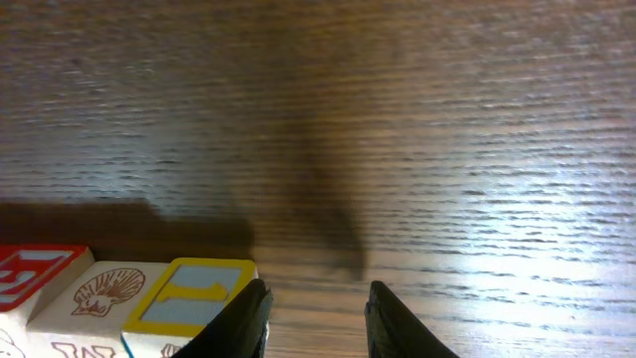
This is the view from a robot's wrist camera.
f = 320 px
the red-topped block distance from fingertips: 8.9 centimeters.
